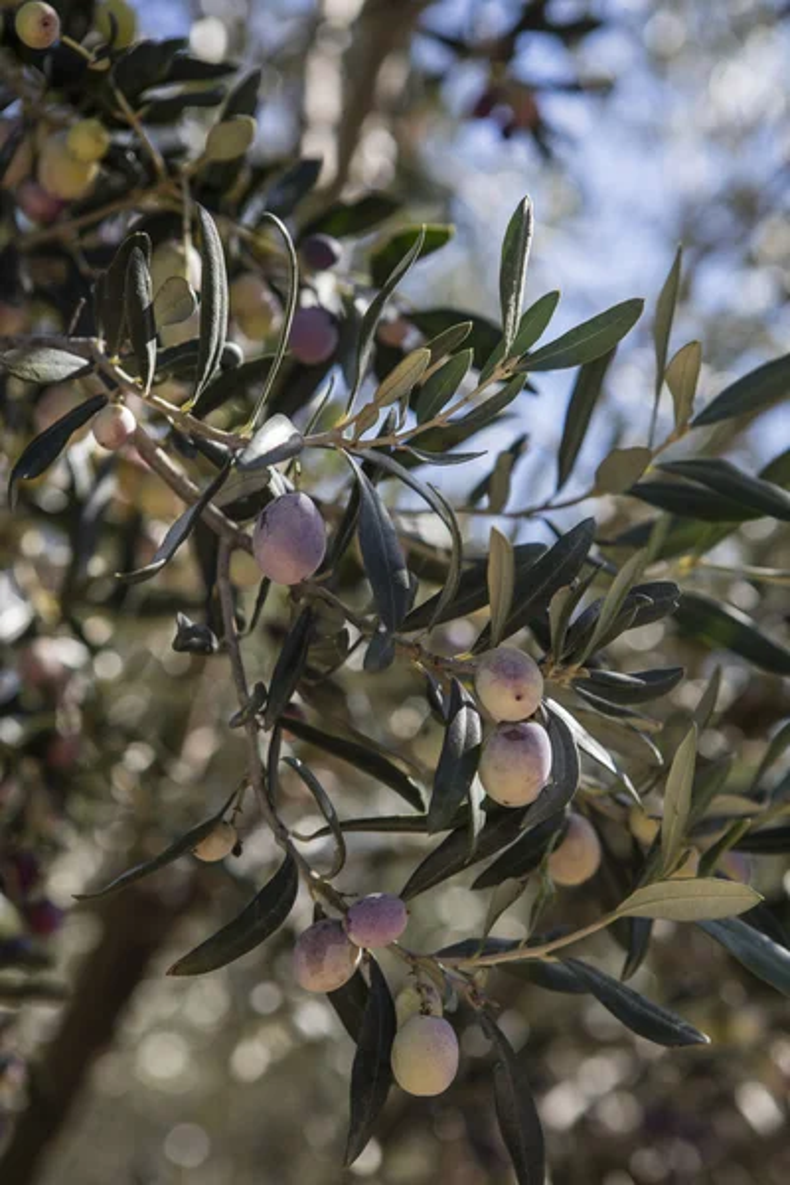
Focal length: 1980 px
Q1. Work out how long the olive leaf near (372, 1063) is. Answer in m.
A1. 0.049 m

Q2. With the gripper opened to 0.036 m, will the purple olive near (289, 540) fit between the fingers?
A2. Yes

